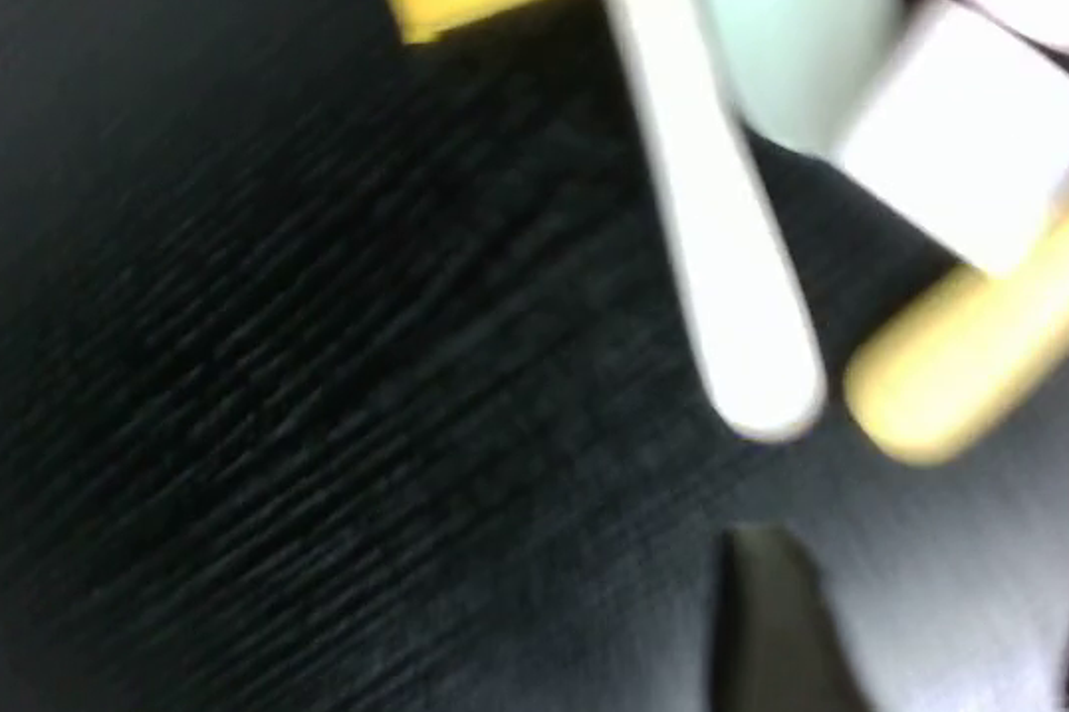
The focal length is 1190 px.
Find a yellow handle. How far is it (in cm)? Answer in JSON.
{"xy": [976, 346], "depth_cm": 23.9}
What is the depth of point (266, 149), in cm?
24.9
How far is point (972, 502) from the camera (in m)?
0.248
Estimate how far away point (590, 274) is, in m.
0.248
